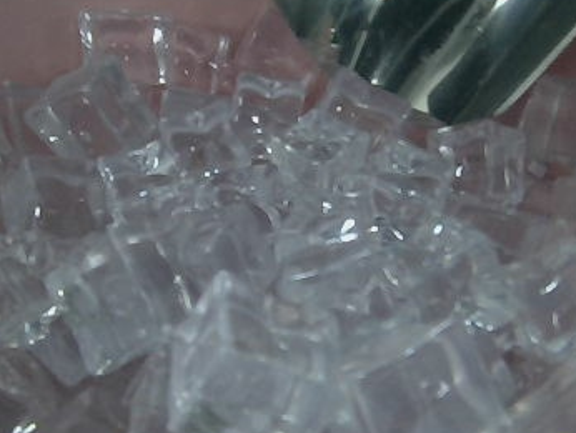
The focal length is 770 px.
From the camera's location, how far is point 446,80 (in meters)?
0.205

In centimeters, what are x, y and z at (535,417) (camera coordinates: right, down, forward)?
(4.3, 3.5, 13.6)

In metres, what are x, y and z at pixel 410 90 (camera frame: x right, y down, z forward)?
(0.032, -0.033, 0.210)

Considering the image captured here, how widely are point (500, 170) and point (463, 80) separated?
0.025 m

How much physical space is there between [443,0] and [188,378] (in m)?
0.119

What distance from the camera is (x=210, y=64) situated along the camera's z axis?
237 mm

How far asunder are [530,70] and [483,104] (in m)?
0.014

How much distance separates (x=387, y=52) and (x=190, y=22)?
0.069 meters

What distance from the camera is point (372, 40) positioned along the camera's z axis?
0.208m

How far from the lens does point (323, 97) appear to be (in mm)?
221

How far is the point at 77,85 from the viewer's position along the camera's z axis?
203mm

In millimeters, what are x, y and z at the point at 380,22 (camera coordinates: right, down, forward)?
(24, -50, 204)

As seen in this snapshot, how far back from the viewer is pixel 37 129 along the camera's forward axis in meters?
0.195

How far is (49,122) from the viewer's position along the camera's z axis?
197 mm

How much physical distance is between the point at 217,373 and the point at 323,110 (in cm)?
10.6

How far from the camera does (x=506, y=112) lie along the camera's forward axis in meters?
0.216

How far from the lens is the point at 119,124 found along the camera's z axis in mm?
204
